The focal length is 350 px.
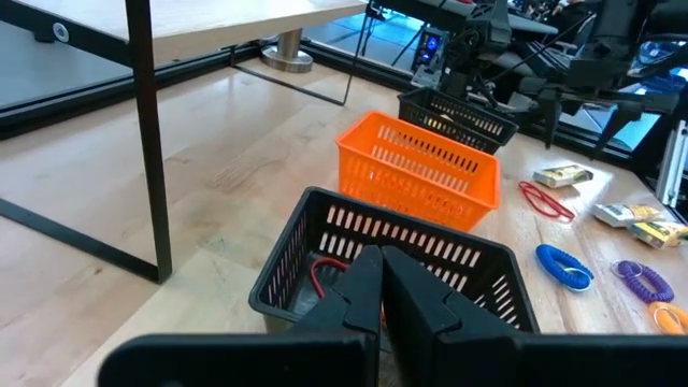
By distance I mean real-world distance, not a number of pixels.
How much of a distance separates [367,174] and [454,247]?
0.106m

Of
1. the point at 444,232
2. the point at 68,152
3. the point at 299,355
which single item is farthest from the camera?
the point at 68,152

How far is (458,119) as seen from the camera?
54.5 cm

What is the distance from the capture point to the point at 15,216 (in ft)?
0.786

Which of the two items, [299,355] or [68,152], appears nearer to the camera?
[299,355]

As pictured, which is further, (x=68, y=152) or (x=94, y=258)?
(x=68, y=152)

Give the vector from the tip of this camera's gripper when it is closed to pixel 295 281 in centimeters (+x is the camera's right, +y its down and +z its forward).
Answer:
(-4.6, 3.9, 13.0)

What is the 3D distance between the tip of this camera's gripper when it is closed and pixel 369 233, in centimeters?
14.9

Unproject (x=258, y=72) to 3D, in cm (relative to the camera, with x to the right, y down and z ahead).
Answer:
(-14.7, -20.7, 57.8)

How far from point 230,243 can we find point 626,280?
1.253 ft

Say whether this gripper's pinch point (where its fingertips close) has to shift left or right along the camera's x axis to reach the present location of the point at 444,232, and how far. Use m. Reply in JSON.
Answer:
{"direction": "right", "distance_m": 0.060}

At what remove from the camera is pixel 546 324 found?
0.278 m

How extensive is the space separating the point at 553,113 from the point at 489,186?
25.0 cm

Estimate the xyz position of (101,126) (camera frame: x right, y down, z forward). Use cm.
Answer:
(-25.0, -7.2, 35.2)

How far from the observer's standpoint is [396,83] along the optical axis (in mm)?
693

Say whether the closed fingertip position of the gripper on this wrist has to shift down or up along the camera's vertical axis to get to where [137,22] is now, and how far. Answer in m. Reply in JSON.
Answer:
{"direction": "up", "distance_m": 0.089}

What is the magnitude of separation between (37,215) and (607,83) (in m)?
0.589

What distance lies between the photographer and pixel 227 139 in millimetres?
390

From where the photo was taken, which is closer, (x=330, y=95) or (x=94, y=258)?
(x=94, y=258)

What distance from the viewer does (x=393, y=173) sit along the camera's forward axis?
1.009ft

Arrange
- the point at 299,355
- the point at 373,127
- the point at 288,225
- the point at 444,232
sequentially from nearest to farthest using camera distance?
the point at 299,355 → the point at 288,225 → the point at 444,232 → the point at 373,127

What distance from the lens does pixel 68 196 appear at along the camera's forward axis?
0.266m

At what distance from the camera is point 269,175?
1.154 feet

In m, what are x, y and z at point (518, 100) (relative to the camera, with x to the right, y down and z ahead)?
(0.456, -0.256, 0.918)

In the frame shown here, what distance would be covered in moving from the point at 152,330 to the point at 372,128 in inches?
11.29

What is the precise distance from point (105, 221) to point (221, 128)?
0.183 meters

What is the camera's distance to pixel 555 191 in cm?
48.7
